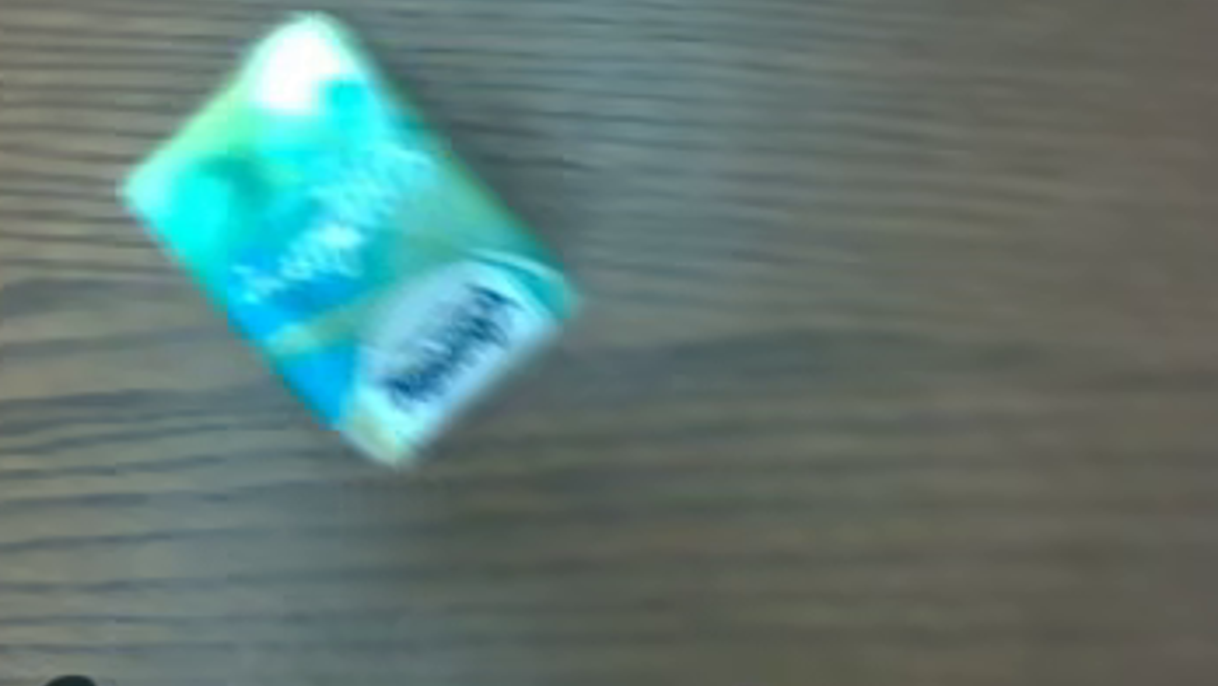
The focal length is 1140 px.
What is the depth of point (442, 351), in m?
0.21
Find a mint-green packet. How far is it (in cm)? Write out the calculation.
Pixel: (355, 246)
Edges: (217, 96), (485, 391)
Size in pixels = √((485 - 217)² + (391 - 96)²) = 399 px
Actual size ≈ 7.3 cm
Distance from the camera = focal length · actual size / size in pixels = 1140 · 7.3 / 399 = 20.9 cm
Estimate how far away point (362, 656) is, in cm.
24.5
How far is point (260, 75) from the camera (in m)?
0.20
